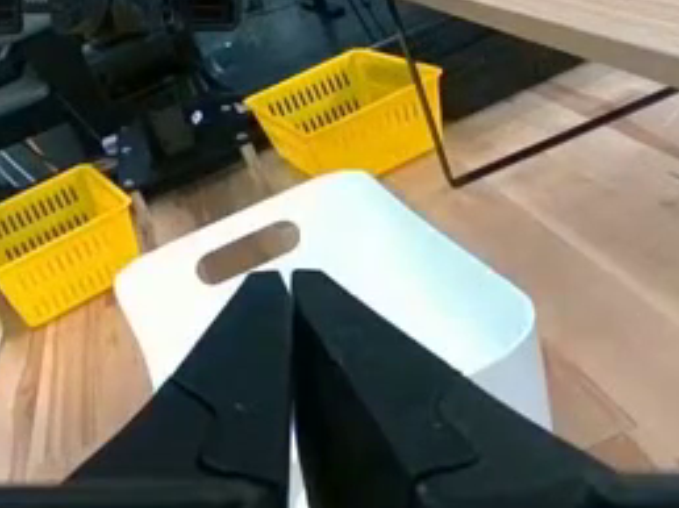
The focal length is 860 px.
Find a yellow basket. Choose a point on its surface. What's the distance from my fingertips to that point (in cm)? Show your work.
Where the fingertips would meet: pixel (304, 309), depth ≈ 10.9 cm
Yellow basket: pixel (332, 140), depth ≈ 63.1 cm
Forward = object depth - fingertip depth = 63.1 - 10.9 = 52.2 cm
Right of the fingertips ≈ 7.1 cm
Down from the fingertips ≈ -3.5 cm
Total distance = √(forward² + right² + down²) = √(52.2² + 7.1² + (-3.5)²) = 52.8 cm
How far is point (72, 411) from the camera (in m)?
0.482
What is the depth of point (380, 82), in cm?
70.8
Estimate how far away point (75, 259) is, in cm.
59.9
